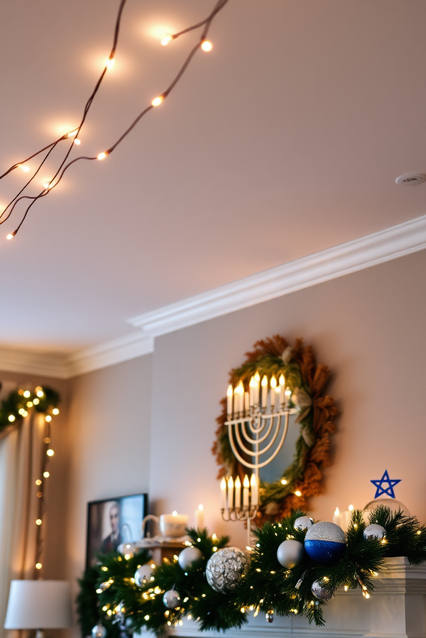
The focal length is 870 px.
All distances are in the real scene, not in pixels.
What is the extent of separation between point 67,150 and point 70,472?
130 inches

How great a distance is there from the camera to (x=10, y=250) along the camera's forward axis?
13.3 feet

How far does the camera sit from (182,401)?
4.79 meters

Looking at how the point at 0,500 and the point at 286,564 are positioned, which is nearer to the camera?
the point at 286,564

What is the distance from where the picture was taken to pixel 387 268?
3.82 metres

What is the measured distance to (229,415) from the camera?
4.21 m

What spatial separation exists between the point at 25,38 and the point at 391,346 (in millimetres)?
1989

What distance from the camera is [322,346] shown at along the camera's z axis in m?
4.03

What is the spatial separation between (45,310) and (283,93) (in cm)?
260

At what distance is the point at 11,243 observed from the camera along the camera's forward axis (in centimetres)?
396

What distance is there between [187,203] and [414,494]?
58.2 inches

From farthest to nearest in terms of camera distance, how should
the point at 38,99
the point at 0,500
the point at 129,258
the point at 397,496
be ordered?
the point at 0,500, the point at 129,258, the point at 397,496, the point at 38,99

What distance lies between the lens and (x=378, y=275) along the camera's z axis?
3.85 m

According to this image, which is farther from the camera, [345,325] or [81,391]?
[81,391]

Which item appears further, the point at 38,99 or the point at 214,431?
the point at 214,431

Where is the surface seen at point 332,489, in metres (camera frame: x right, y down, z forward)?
(0.52, 0.75, 3.80)

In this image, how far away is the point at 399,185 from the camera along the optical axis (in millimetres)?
3374

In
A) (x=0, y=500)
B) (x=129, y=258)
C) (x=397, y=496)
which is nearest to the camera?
(x=397, y=496)

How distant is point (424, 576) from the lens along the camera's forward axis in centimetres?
315

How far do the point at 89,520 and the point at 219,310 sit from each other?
1.83 meters

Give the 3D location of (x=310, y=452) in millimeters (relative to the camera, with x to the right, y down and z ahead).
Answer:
(437, 596, 3888)

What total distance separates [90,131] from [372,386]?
161 centimetres

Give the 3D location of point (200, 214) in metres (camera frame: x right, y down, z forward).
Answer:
(-0.05, -0.43, 3.68)
